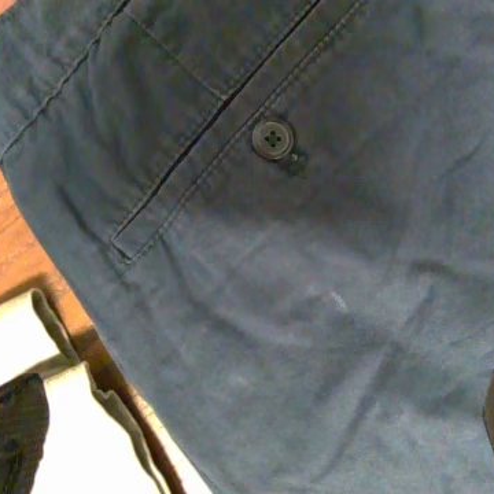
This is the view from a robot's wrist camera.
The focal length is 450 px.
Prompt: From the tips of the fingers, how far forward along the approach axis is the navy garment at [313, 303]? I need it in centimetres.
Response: 7.1

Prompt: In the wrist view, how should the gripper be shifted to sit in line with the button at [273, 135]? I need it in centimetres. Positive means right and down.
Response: 0.4, -4.0

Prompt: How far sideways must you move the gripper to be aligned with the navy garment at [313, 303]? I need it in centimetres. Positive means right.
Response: 1.9

